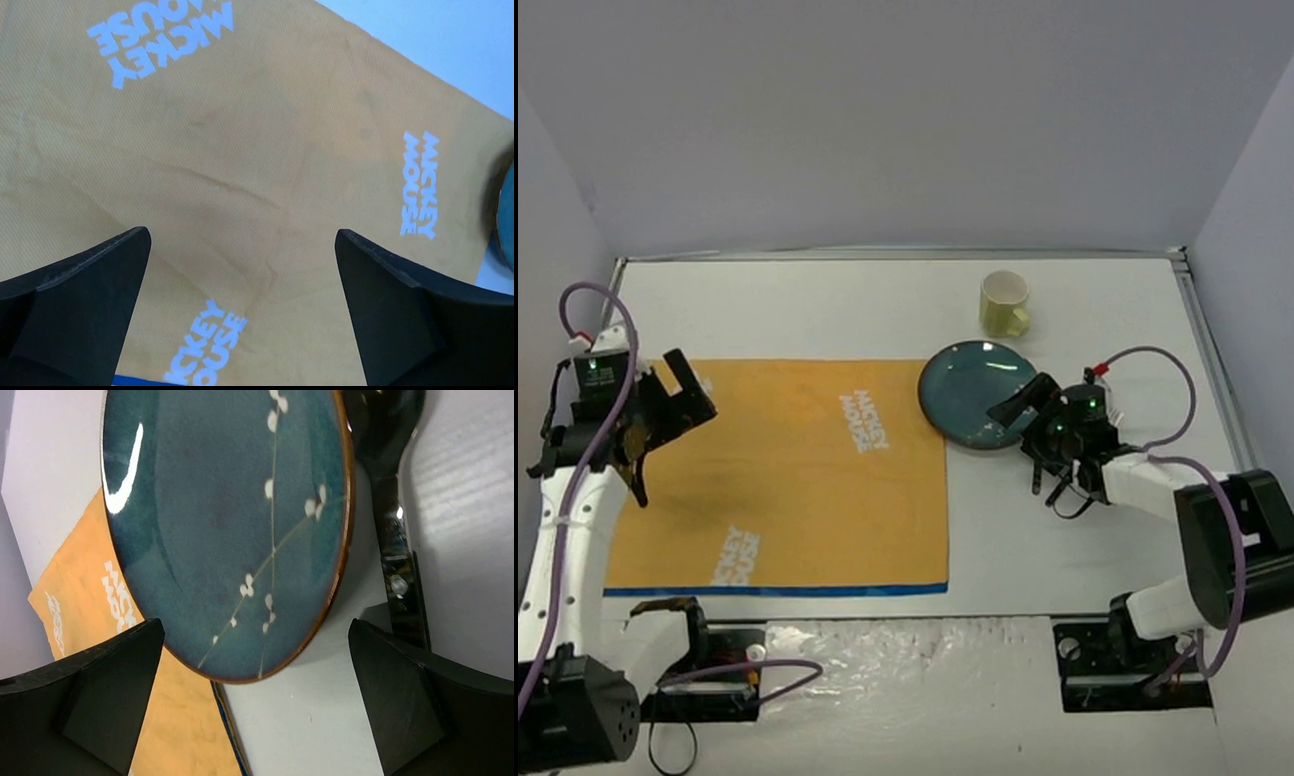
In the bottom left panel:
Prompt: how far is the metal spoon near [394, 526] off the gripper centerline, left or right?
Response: Right: 2 inches.

